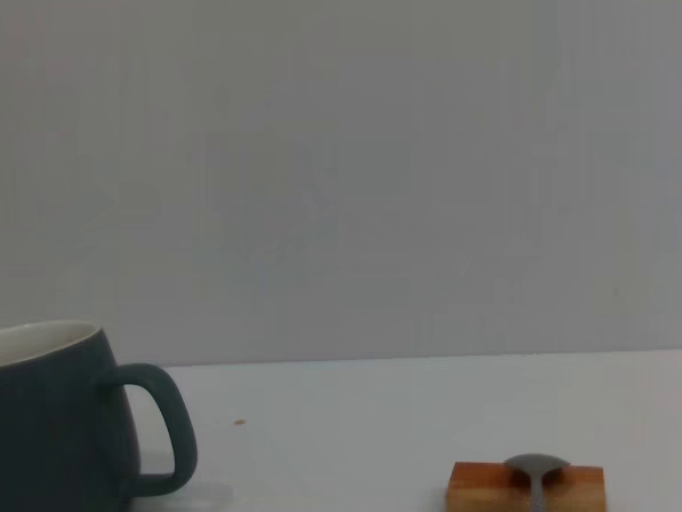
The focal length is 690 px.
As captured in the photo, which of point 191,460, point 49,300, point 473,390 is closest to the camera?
point 191,460

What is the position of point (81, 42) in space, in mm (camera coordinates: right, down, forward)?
(-184, -151, 498)

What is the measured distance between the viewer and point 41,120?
523 millimetres

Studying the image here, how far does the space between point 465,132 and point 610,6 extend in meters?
0.11

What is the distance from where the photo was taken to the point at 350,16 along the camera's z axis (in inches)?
18.08

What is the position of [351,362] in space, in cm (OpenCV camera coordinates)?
(0.8, 8.0, 51.9)

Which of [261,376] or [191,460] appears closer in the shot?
[191,460]

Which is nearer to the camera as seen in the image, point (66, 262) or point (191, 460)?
point (191, 460)

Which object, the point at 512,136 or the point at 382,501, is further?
the point at 512,136

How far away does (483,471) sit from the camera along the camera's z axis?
0.29m

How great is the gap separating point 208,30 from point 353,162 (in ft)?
0.44

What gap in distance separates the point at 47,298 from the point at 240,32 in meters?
0.28

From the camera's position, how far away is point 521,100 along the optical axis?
0.46 meters

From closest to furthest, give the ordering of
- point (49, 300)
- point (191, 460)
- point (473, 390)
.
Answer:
point (191, 460), point (473, 390), point (49, 300)

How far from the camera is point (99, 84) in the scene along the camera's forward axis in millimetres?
504

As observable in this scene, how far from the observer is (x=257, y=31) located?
1.550 feet

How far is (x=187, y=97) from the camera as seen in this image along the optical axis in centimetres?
49.5

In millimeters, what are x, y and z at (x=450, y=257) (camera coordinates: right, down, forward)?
(78, 1, 491)

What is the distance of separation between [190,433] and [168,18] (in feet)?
0.99

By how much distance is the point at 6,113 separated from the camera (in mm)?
527

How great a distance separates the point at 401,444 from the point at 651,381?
6.58 inches

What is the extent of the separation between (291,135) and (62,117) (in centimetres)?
17.5

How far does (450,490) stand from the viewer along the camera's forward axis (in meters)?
0.29
